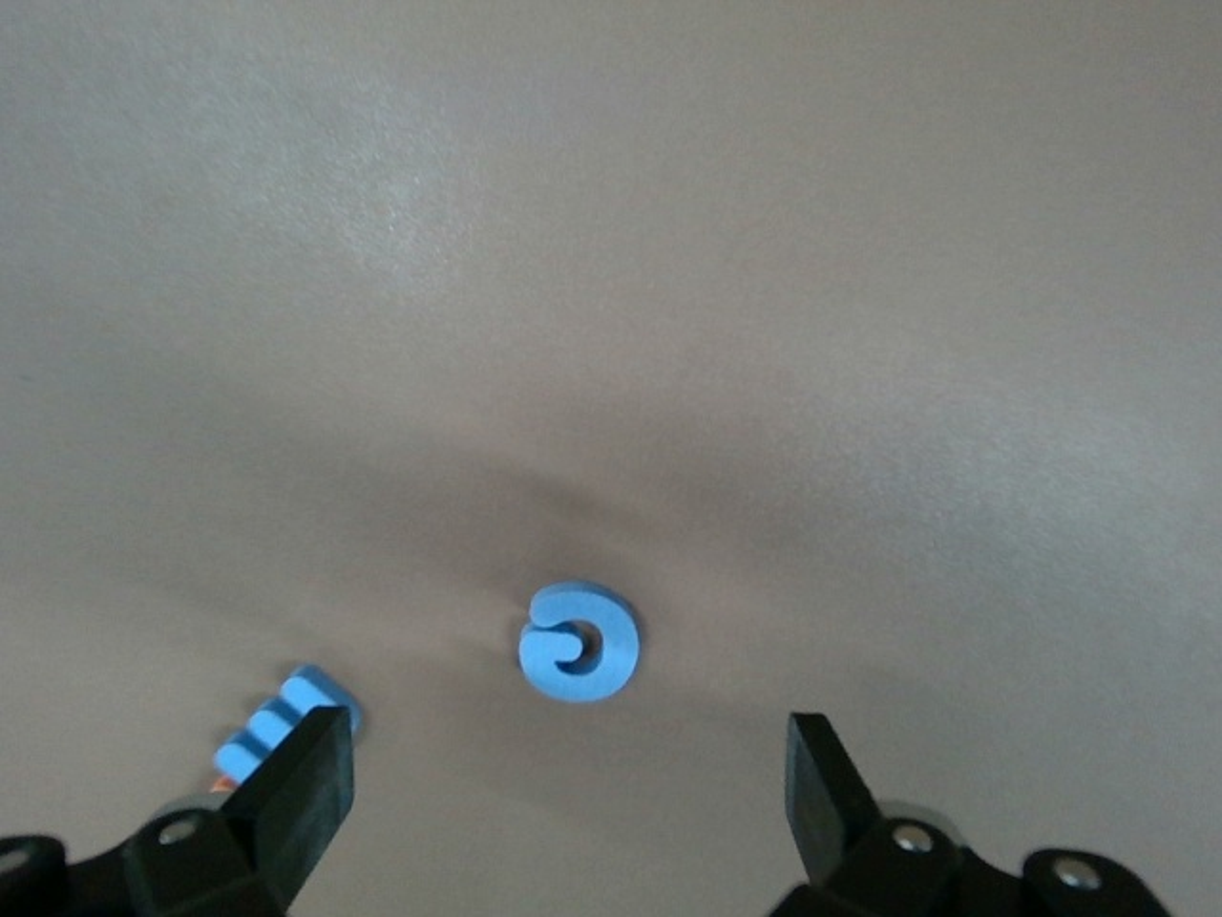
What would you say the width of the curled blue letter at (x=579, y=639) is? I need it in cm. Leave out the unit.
3.3

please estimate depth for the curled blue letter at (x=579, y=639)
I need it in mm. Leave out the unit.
205

